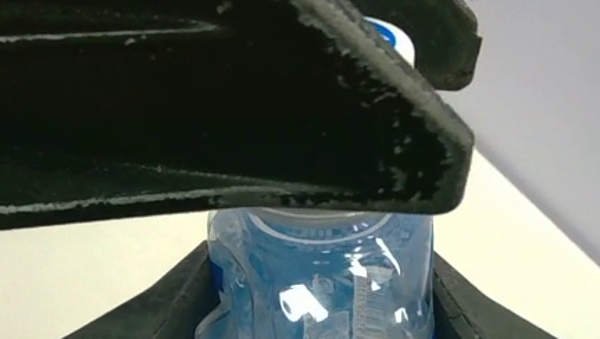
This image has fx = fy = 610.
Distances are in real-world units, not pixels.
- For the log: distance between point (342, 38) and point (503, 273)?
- It's about 76.2 cm.
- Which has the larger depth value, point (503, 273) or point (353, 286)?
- Point (503, 273), I'd say.
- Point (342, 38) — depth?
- It's 6.7 cm away.
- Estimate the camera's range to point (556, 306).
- The depth is 74.9 cm.
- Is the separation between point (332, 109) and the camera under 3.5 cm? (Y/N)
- N
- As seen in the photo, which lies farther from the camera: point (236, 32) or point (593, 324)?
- Probably point (593, 324).
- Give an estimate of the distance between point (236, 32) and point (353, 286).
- They're about 4.7 cm apart.
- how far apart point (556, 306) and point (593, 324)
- Estimated: 5.2 cm.
